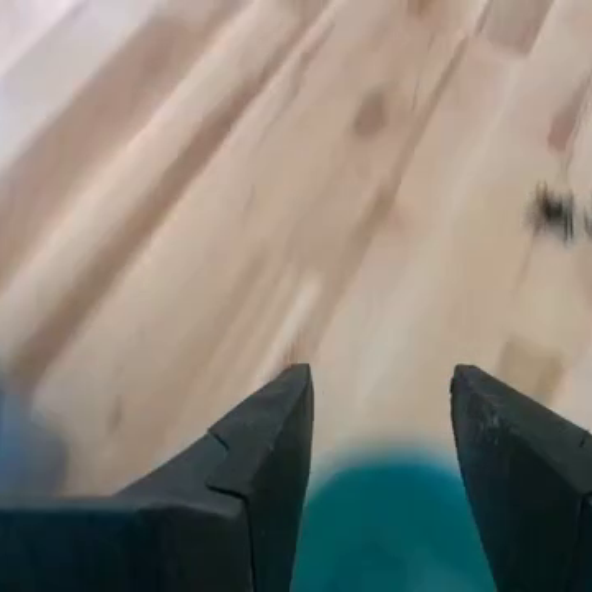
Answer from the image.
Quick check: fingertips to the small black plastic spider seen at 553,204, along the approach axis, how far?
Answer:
I'd say 8.3in.
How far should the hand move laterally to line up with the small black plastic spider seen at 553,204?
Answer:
Estimate: 4.5in to the right.
